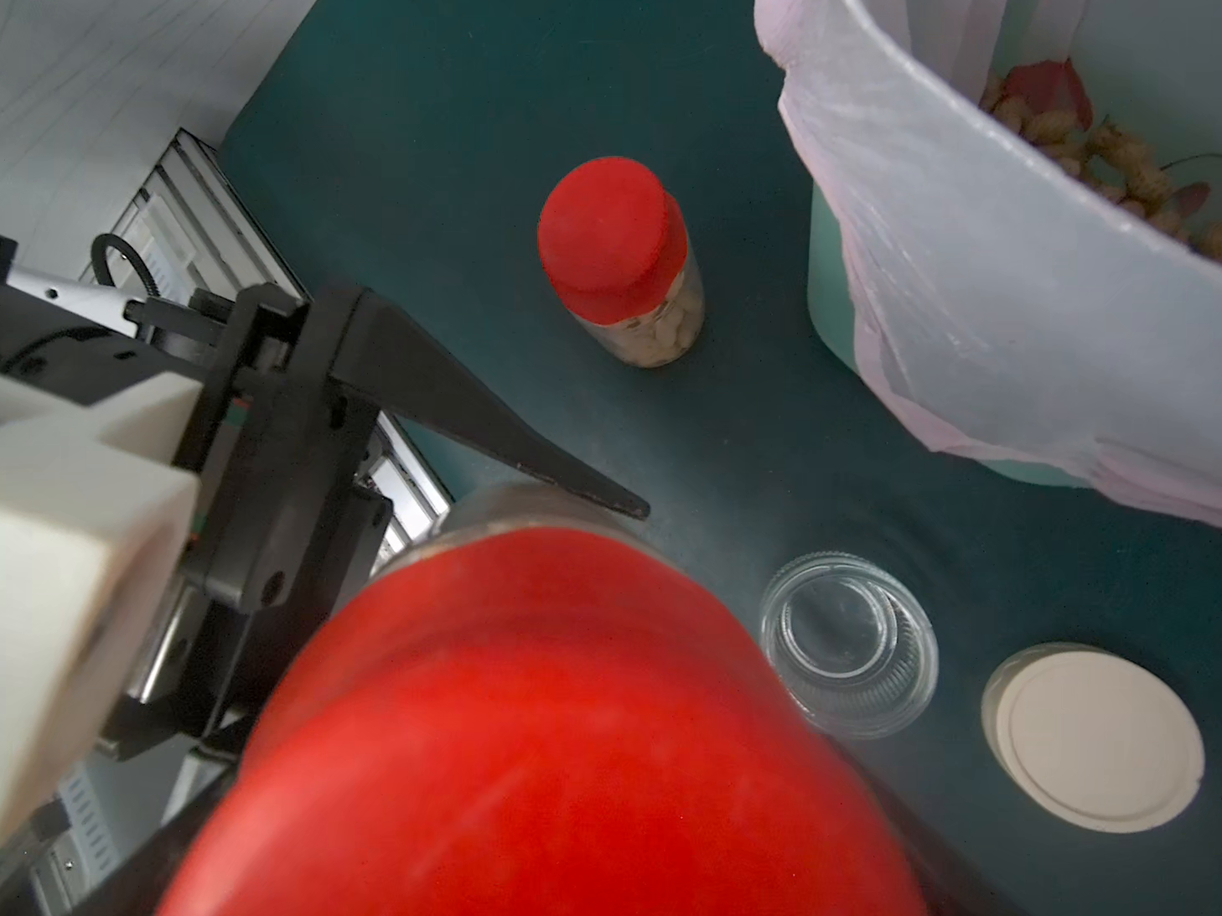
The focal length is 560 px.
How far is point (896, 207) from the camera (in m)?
0.140
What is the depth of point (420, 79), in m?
0.485
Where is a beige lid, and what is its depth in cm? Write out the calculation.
Position in the image: (1094, 736)
Opposite edges: (1051, 810), (1134, 664)
Span in pixels = √((1134 − 1051)² + (810 − 664)²) = 168 px
Real span ≈ 7.8 cm
Depth = focal length × real span / span in pixels = 560 × 7.8 / 168 = 26.0 cm
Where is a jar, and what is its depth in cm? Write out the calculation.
Position in the image: (613, 237)
Opposite edges: (553, 284), (688, 244)
Span in pixels = √((688 − 553)² + (284 − 244)²) = 141 px
Real span ≈ 6.7 cm
Depth = focal length × real span / span in pixels = 560 × 6.7 / 141 = 26.6 cm
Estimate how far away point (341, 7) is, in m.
0.526
